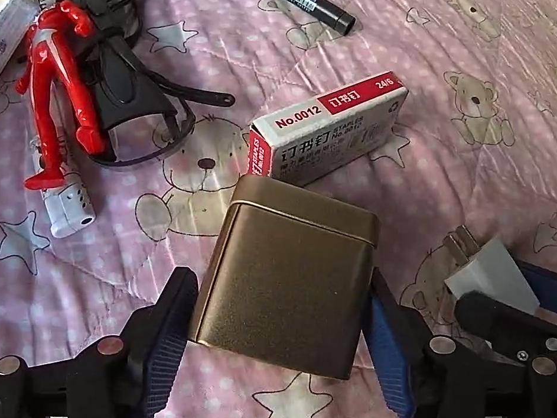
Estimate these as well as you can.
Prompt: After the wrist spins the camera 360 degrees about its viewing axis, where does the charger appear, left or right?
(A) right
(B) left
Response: (A)

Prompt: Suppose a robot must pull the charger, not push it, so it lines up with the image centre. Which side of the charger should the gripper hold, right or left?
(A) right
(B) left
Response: (B)

